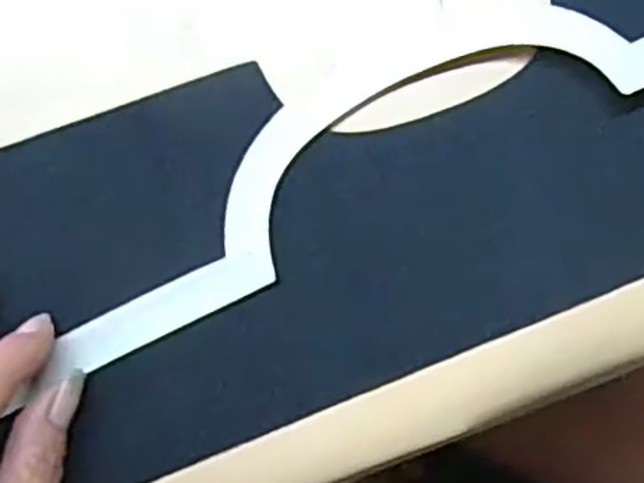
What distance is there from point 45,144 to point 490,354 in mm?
170

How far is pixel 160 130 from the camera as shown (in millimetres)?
290

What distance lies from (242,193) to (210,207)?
0.011 metres

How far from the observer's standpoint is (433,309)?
27.7 centimetres

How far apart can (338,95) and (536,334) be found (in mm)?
111

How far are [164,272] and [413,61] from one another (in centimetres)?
10.8

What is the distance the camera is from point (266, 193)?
27.9 centimetres

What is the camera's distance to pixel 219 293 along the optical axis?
0.909 feet

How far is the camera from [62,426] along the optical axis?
0.267m

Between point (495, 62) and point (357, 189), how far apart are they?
65mm

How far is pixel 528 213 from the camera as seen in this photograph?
27.8cm

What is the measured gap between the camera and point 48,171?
29.3 cm

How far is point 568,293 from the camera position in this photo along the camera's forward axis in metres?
0.275

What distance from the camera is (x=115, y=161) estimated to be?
292 millimetres

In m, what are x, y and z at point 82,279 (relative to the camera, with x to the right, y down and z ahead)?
(-0.076, 0.012, 0.282)

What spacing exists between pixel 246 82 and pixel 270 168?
3.2 centimetres

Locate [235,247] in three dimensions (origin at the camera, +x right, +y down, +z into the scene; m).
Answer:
(-0.028, 0.002, 0.279)

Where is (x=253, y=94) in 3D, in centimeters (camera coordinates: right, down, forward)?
(-2.3, -5.0, 28.6)
